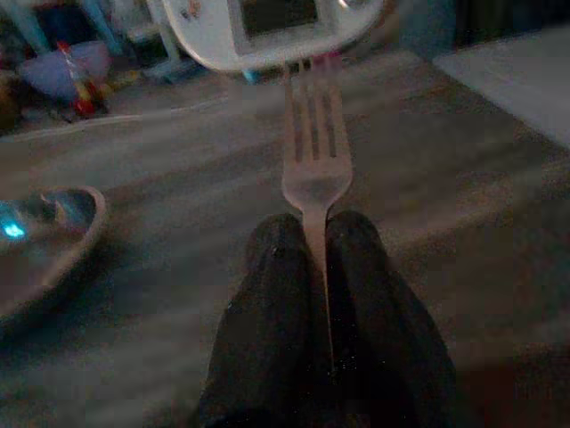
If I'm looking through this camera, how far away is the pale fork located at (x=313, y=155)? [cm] 12.6 centimeters
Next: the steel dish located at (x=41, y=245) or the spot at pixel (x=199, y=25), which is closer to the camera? the steel dish located at (x=41, y=245)
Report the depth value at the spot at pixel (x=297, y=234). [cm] 8.8 centimeters
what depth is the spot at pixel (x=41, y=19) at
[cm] 59.2 centimeters
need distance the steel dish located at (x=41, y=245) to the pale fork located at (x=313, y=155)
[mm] 227 millimeters
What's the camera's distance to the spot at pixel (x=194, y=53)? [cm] 44.0 centimeters
